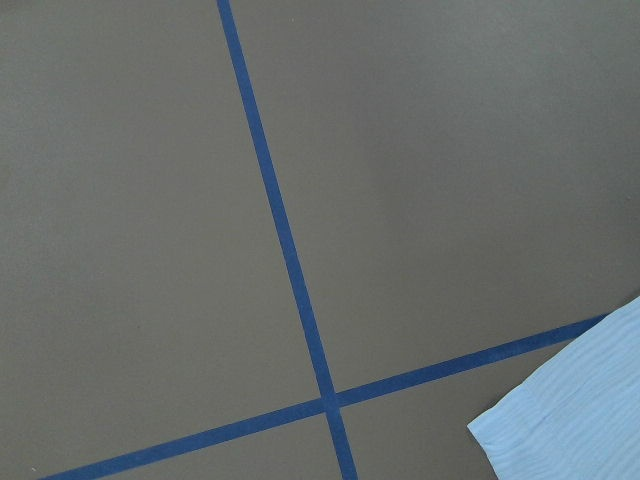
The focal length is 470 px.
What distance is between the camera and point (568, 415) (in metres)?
0.313

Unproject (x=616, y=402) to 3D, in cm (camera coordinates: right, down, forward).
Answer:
(20.2, 10.9, 31.6)

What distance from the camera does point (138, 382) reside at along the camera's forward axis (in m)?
0.319

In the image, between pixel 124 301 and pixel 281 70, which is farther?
pixel 281 70

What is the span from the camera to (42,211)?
1.126 ft

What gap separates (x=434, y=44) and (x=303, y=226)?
0.183 m

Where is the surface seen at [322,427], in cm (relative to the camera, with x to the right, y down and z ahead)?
(0.1, 12.4, 31.3)

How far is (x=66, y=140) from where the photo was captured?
13.96 inches

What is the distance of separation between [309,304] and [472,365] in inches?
4.75

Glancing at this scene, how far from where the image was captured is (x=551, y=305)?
331 millimetres

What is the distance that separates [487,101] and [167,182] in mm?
254

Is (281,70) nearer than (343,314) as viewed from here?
No

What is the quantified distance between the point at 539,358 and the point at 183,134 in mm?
307

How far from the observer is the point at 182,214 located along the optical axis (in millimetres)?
343

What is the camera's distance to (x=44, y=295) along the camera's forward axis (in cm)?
33.0

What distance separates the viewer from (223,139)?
35.6 centimetres

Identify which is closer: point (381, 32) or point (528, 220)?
point (528, 220)

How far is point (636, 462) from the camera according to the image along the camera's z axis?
0.306m

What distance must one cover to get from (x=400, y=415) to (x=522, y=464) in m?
0.085

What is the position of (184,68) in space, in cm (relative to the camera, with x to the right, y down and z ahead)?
(-10.7, -13.8, 36.8)

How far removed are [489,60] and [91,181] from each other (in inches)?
12.71
